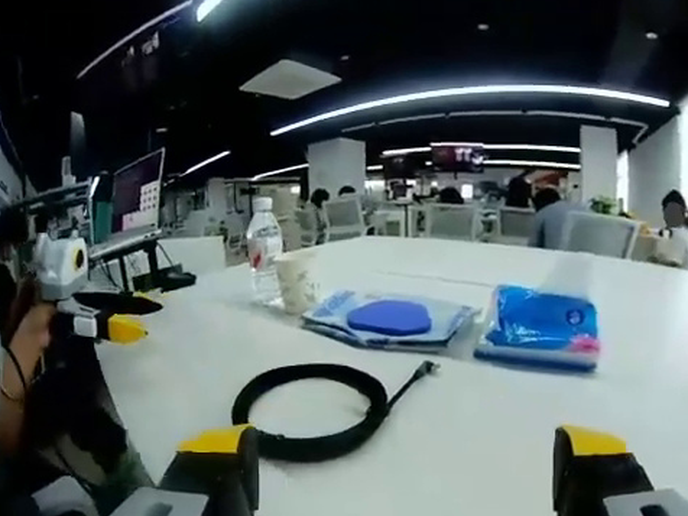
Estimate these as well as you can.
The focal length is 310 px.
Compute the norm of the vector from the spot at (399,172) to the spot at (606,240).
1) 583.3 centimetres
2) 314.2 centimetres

2) 314.2 centimetres

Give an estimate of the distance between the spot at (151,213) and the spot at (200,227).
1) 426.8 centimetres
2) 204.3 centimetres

2) 204.3 centimetres

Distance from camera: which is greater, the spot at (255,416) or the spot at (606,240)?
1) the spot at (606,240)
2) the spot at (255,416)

1) the spot at (606,240)

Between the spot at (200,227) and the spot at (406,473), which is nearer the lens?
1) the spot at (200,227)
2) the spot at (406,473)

2) the spot at (406,473)

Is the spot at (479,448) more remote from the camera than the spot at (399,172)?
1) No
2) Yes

1) No

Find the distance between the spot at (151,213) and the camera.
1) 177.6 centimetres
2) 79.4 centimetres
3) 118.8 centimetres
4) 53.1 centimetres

2) 79.4 centimetres

